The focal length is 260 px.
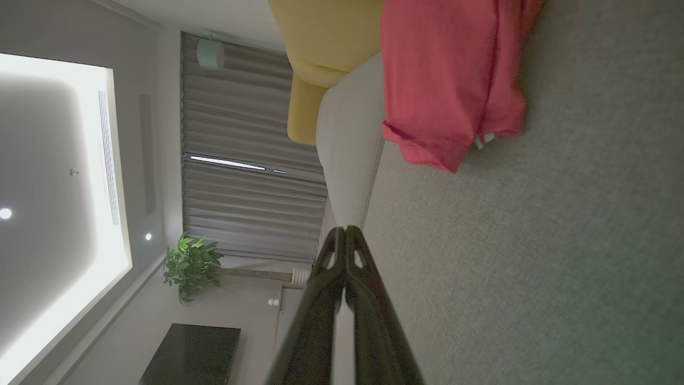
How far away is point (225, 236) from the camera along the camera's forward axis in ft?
13.121

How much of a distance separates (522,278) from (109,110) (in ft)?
10.988

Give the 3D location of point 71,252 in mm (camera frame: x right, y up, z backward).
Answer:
(-2439, -348, -2272)

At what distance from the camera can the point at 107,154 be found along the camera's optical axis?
8.127 ft

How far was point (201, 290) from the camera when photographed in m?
3.336

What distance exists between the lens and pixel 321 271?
0.270 ft

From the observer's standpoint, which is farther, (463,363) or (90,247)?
(90,247)

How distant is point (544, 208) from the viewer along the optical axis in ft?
0.418

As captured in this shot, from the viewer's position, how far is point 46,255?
2.023 m

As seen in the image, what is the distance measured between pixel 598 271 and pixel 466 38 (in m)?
0.141

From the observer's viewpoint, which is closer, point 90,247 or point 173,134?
point 90,247

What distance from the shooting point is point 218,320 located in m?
2.973

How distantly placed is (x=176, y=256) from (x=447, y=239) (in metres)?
3.726

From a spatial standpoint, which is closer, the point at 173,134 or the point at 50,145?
the point at 50,145

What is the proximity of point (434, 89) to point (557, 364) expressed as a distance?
0.168 metres

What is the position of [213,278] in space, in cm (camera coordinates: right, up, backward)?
(-171.8, -86.2, -348.7)

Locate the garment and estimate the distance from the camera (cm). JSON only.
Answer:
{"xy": [449, 81], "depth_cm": 16.3}

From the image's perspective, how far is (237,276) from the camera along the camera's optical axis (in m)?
3.525
